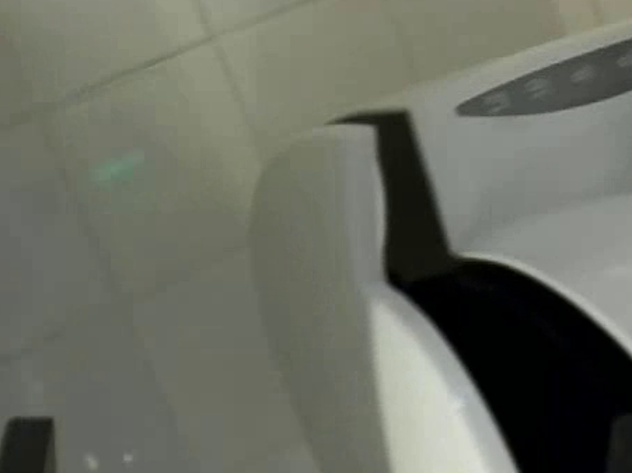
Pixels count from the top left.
<question>What's the z-distance of point <307, 109> from the camera, in m?</question>
<answer>0.599</answer>
<question>From where this photo was taken, how far away is point <369, 234>, in m?</question>
<answer>0.313</answer>
<question>Say the depth of point <320, 233>. (Unit: m)</question>
<answer>0.337</answer>
<question>How far off is point <289, 470> from whoever took this picture, in m?</question>
<answer>0.576</answer>
